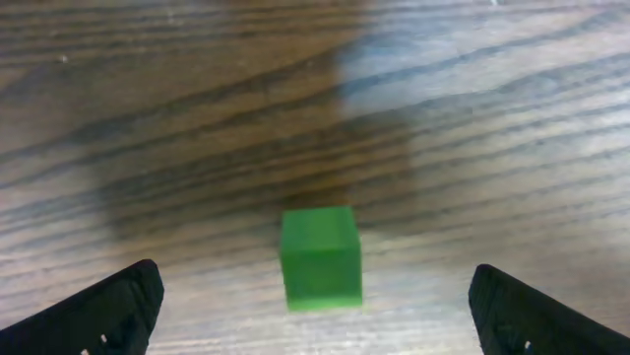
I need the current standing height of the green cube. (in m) ~0.029 metres
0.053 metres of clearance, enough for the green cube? yep
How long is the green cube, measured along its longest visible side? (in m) ~0.035 metres
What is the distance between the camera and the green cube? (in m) ~0.100 metres
